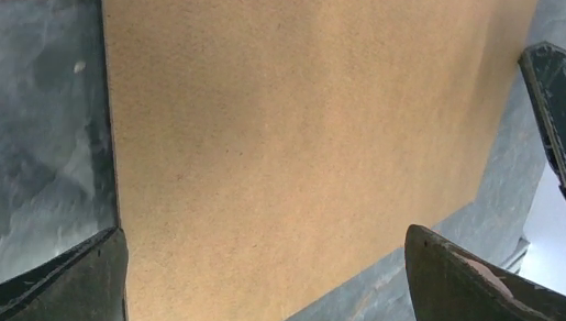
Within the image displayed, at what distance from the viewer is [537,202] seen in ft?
1.811

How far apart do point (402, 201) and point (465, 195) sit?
9.8 cm

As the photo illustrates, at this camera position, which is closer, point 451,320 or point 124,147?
point 451,320

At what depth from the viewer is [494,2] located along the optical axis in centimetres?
28.1

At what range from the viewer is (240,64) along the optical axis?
0.168m

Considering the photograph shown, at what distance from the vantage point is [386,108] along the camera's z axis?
0.243 m

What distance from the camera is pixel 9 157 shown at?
12.7 cm

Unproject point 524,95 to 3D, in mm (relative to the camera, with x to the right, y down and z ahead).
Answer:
(190, -51, 378)

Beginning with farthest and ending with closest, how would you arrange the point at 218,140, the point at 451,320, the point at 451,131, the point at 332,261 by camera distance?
the point at 451,131, the point at 332,261, the point at 218,140, the point at 451,320

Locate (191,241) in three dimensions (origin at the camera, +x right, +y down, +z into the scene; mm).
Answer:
(-36, 32, 185)

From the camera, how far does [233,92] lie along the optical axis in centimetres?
17.1

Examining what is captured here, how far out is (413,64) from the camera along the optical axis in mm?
245

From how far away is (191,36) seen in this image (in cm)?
15.1

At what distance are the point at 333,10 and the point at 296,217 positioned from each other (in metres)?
0.094

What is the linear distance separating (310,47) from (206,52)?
49 millimetres

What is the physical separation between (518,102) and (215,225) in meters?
0.287

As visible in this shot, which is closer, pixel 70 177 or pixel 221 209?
pixel 70 177

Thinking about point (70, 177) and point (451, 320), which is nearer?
point (451, 320)

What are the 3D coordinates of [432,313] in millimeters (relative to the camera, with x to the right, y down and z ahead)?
(39, 40, 123)

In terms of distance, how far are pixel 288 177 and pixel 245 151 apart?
3.3 cm

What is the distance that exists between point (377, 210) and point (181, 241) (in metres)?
0.137

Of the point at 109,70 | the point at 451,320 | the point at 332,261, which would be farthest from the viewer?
the point at 332,261

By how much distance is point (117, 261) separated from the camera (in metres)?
0.135
